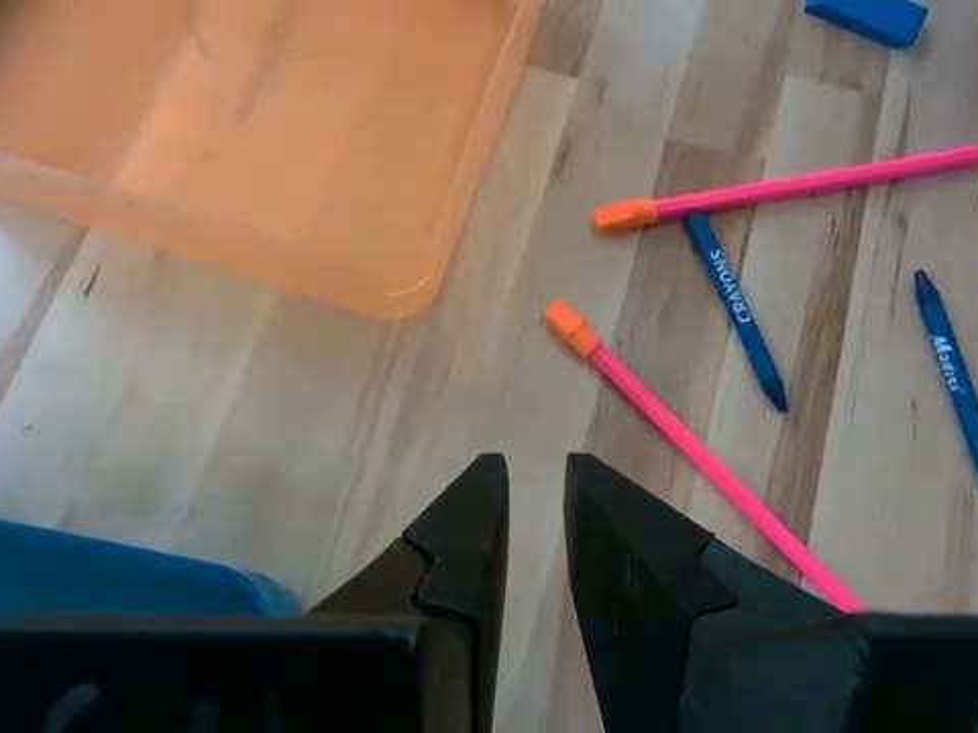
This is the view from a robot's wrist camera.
What lateral offset separates the blue crayon seen at (x=972, y=418) from the gripper's fingertips? No need to be exact.
Approximately 17 centimetres to the right.
In this picture, how far from the camera is the blue crayon seen at (x=972, y=418)? No need to be exact.
Somewhere near 24 centimetres.
